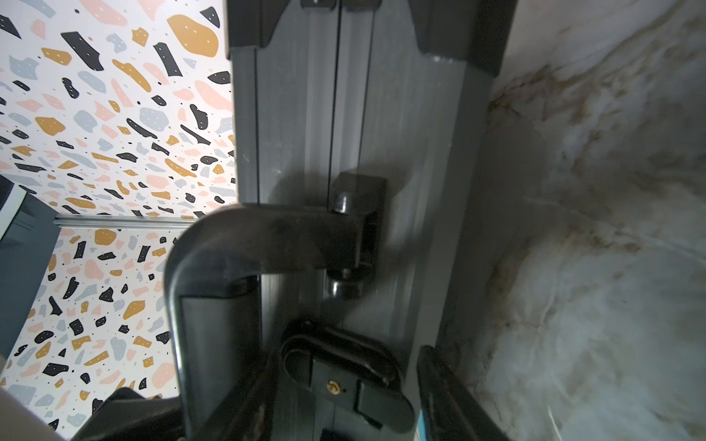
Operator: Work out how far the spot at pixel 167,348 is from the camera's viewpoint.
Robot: Looks like 72.9 cm.
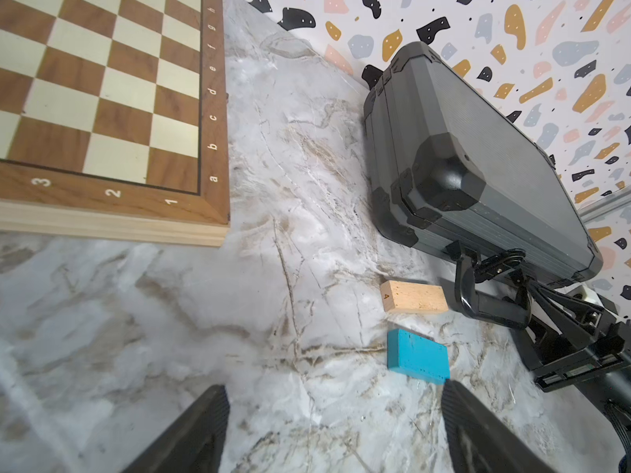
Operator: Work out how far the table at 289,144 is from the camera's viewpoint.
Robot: Looks like 27.3 cm.
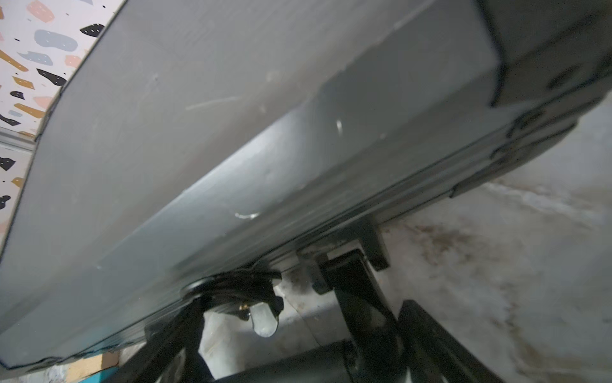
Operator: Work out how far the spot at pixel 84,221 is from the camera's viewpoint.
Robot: Looks like 7.4 cm.
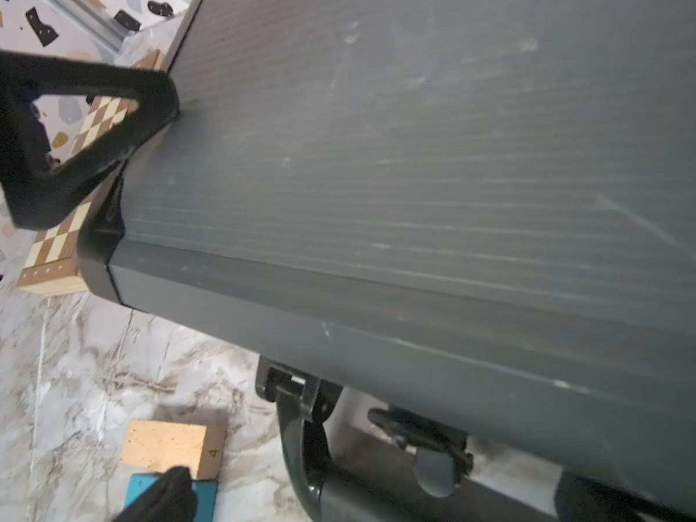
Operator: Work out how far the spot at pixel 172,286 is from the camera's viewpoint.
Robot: Looks like 12.8 cm.
